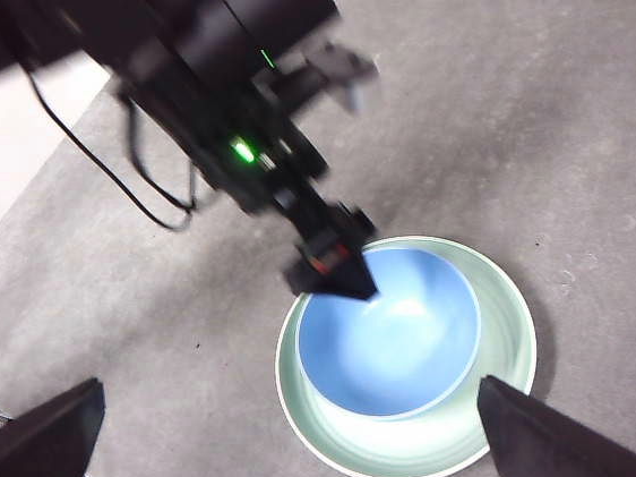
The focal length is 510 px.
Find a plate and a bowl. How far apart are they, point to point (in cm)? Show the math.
Plate: pixel (418, 448), depth ~ 37.4 cm
Bowl: pixel (388, 334), depth ~ 42.4 cm
Gap across the image ~ 7.7 cm
Depth gap = 42.4 - 37.4 = 5.0 cm
Straight-line distance = sqrt(gap across the image**2 + depth gap**2) = sqrt(7.7**2 + 5.0**2) = 9.2 cm
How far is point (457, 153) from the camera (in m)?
0.496
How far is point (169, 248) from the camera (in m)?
0.606
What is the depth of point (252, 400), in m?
0.453
